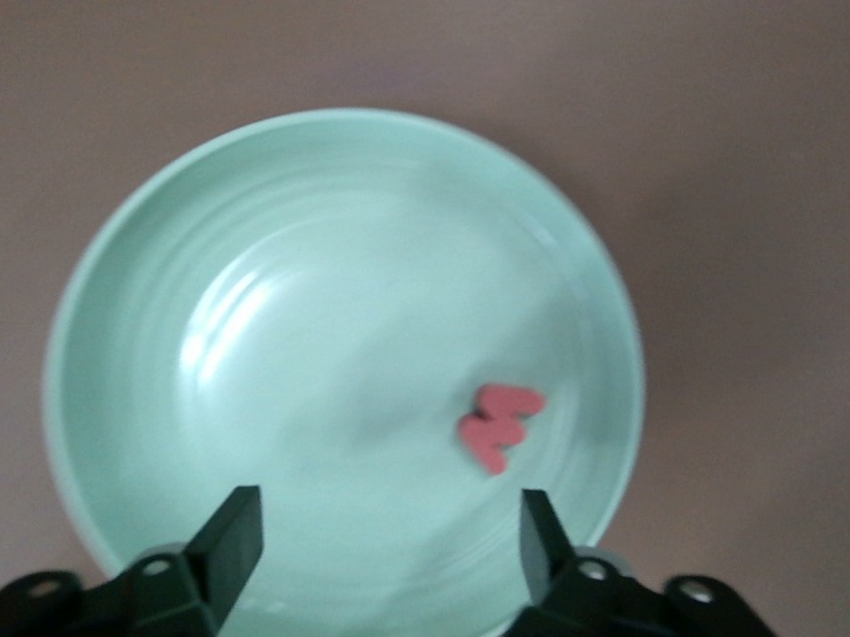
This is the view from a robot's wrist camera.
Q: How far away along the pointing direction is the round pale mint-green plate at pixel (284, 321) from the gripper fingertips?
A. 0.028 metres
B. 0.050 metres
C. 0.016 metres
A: A
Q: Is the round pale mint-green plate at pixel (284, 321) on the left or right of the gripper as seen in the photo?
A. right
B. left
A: B
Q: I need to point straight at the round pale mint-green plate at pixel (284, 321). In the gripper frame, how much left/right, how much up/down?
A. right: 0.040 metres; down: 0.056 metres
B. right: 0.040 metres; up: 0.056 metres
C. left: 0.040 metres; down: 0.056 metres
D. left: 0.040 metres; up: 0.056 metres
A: D
